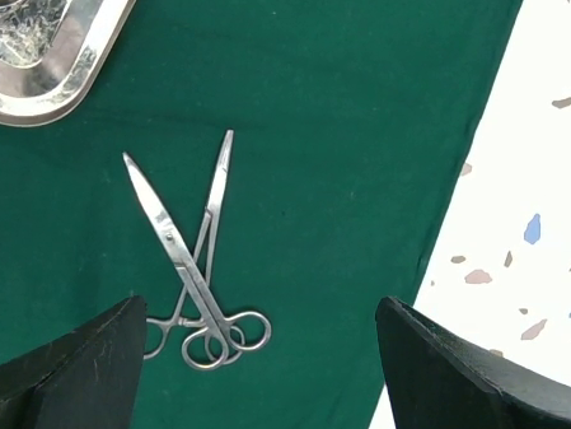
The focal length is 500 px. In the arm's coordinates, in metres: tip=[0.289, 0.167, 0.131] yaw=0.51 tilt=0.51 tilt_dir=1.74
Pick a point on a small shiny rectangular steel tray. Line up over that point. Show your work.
Small shiny rectangular steel tray: at (3, 24)
Where the gripper would land: (221, 196)
Gap right in the picture: about -0.088 m
Gap up in the picture: about 0.081 m
Picture right, in the arm's axes = (cos(yaw), sin(yaw)) = (cos(0.51), sin(0.51)) = (0.873, 0.488)
Picture up, in the arm's axes = (-sin(yaw), cos(yaw)) = (-0.488, 0.873)
Move = gap right * picture right + gap up * picture up = -0.088 * (0.873, 0.488) + 0.081 * (-0.488, 0.873) = (-0.116, 0.028) m
Goal = tip + move = (0.289, 0.167) + (-0.116, 0.028) = (0.173, 0.195) m
Length of the move = sqrt((-0.116)^2 + 0.028^2) = 0.119 m
Lined up before moving (within 0.02 m)? 0.119 >= 0.02, so no
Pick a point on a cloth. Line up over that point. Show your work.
Cloth: at (347, 60)
Where the gripper would land: (221, 196)
Gap right in the picture: about 0.064 m
Gap up in the picture: about 0.065 m
Picture right, in the arm's axes = (cos(yaw), sin(yaw)) = (cos(0.51), sin(0.51)) = (0.873, 0.488)
Picture up, in the arm's axes = (-sin(yaw), cos(yaw)) = (-0.488, 0.873)
Move = gap right * picture right + gap up * picture up = 0.064 * (0.873, 0.488) + 0.065 * (-0.488, 0.873) = (0.024, 0.088) m
Goal = tip + move = (0.289, 0.167) + (0.024, 0.088) = (0.313, 0.255) m
Length of the move = sqrt(0.024^2 + 0.088^2) = 0.091 m
Lined up before moving (within 0.02 m)? 0.091 >= 0.02, so no
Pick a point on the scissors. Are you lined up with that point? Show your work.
Scissors: at (214, 327)
Where the gripper would land: (221, 196)
Gap right in the picture: about -0.007 m
Gap up in the picture: about -0.080 m
Picture right, in the arm's axes = (cos(yaw), sin(yaw)) = (cos(0.51), sin(0.51)) = (0.873, 0.488)
Picture up, in the arm's axes = (-sin(yaw), cos(yaw)) = (-0.488, 0.873)
Move = gap right * picture right + gap up * picture up = -0.007 * (0.873, 0.488) + (-0.080) * (-0.488, 0.873) = (0.033, -0.073) m
Goal = tip + move = (0.289, 0.167) + (0.033, -0.073) = (0.322, 0.094) m
Length of the move = sqrt(0.033^2 + (-0.073)^2) = 0.080 m
Lined up (within 0.02 m)? 0.080 >= 0.02, so no
